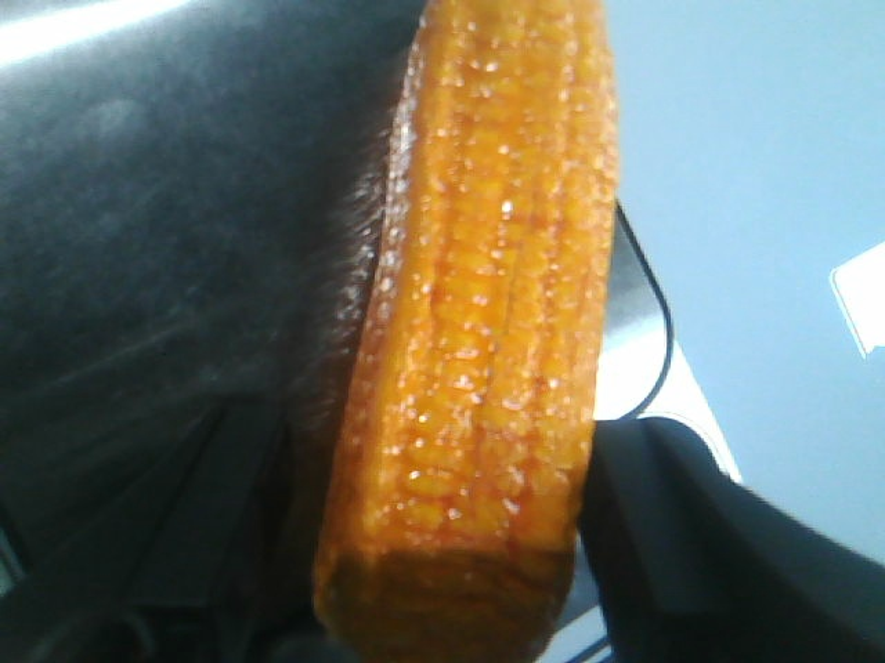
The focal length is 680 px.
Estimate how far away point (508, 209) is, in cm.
10.8
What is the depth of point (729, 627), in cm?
7.6
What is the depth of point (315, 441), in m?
0.133
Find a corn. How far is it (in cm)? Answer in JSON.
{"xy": [447, 542], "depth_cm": 9.8}
